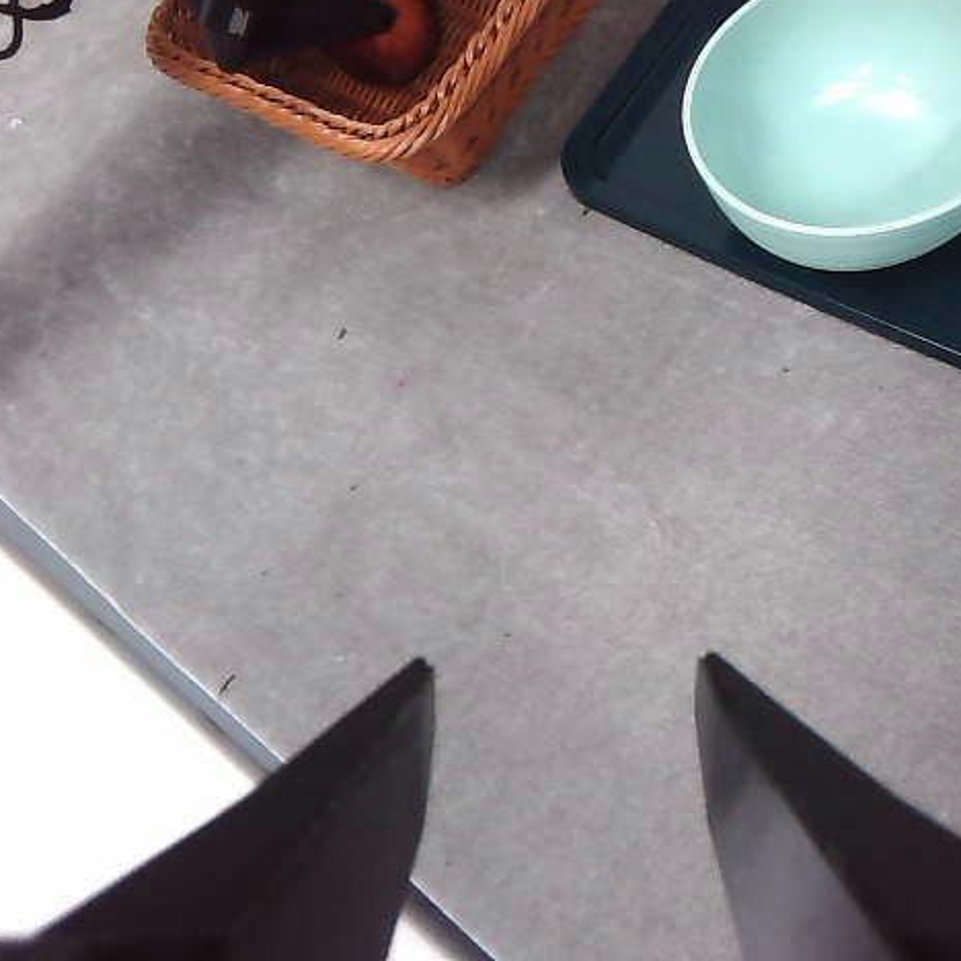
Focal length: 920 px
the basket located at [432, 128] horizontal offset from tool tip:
Left 2.0 in
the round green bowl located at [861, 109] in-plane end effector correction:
Right 4.8 in and up 2.8 in
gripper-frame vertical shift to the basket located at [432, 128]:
Up 2.5 in
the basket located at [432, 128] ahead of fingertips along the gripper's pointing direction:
11.2 in
